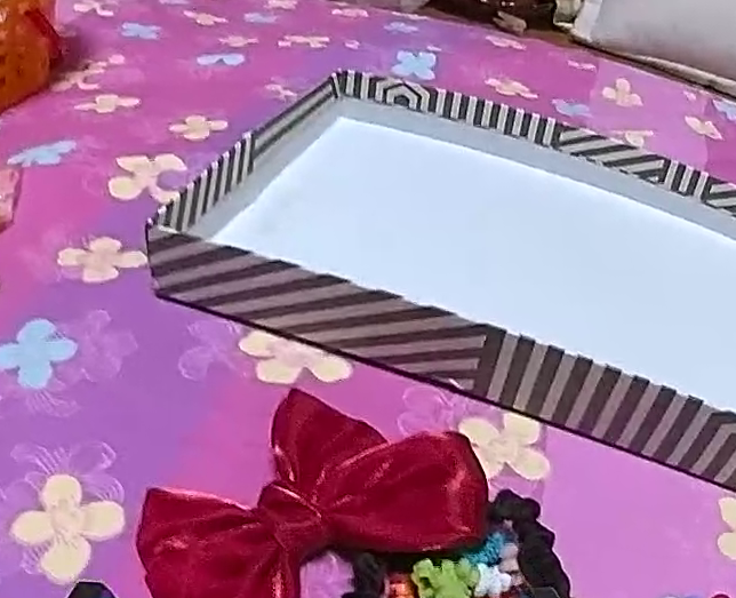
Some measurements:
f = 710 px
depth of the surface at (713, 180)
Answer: About 40.0 centimeters.
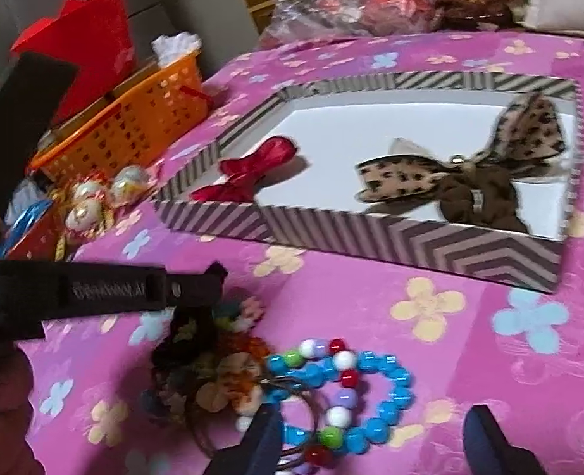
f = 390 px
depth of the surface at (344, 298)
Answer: About 21.1 centimeters.
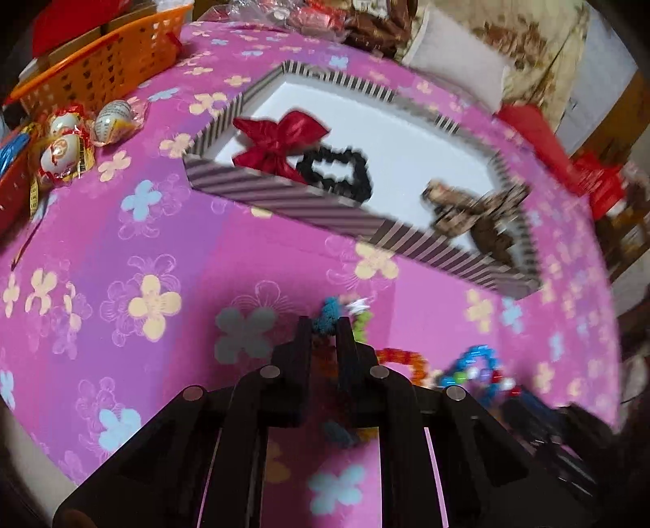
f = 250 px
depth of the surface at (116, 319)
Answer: About 11.8 centimeters.
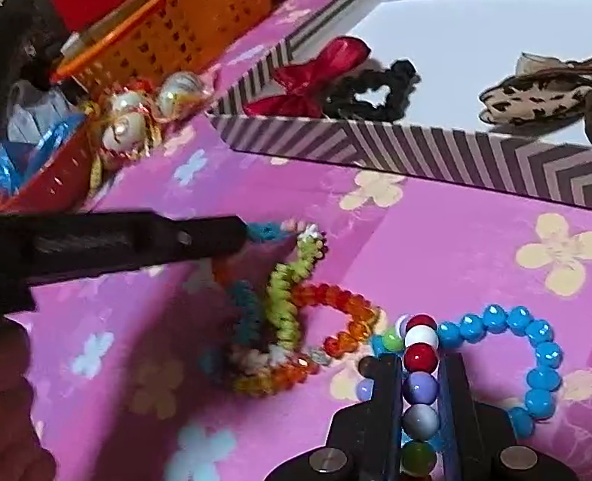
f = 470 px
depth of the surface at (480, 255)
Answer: About 18.2 centimeters.
